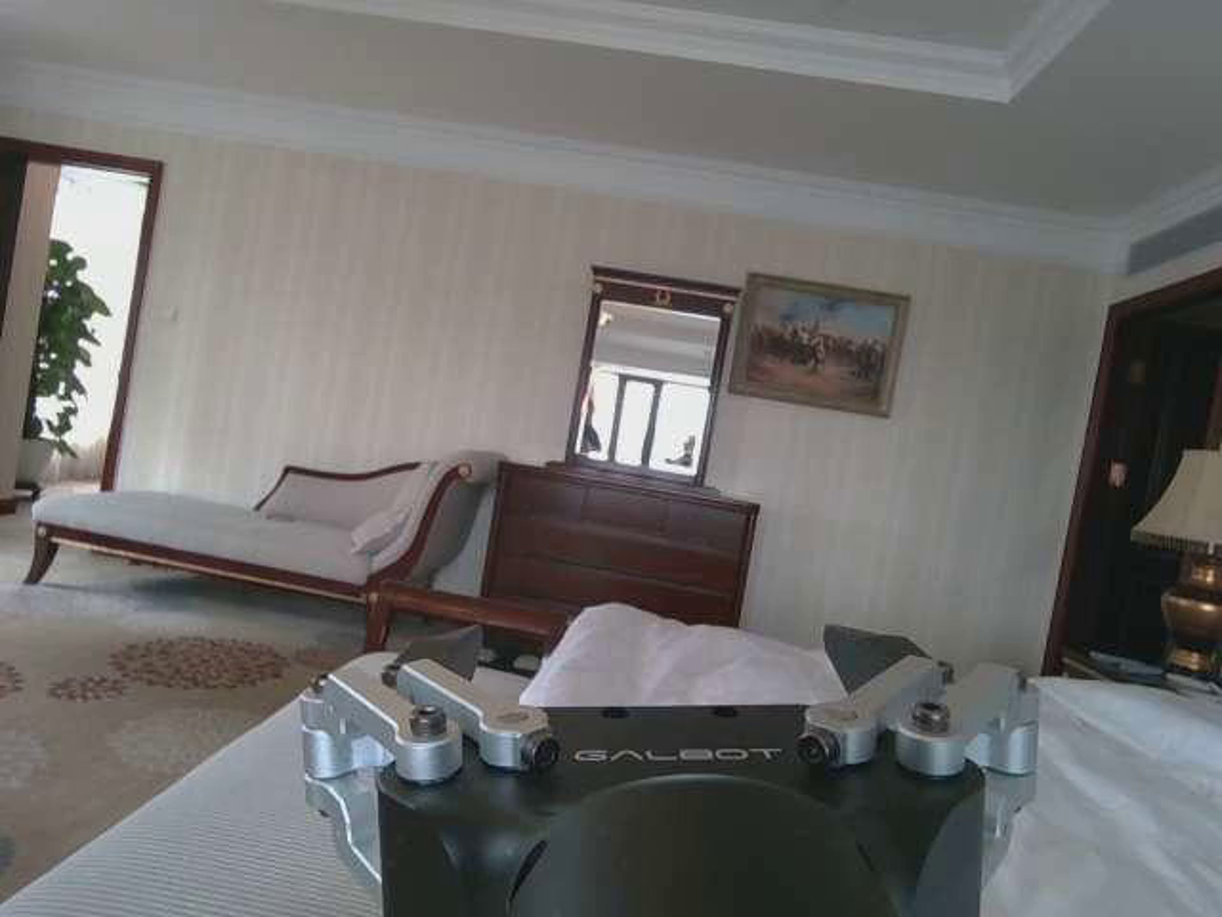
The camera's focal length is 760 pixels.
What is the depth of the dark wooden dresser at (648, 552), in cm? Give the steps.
True size ≈ 111.7 cm
Opposite edges: (493, 526), (747, 569)
Size in pixels = √((747 − 493)² + (569 − 526)²) = 258 px
Depth = focal length × true size ÷ size in pixels = 760 × 111.7 ÷ 258 = 329.0 cm
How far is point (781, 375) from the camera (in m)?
3.66
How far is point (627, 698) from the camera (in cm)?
117.6
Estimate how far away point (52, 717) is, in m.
2.05
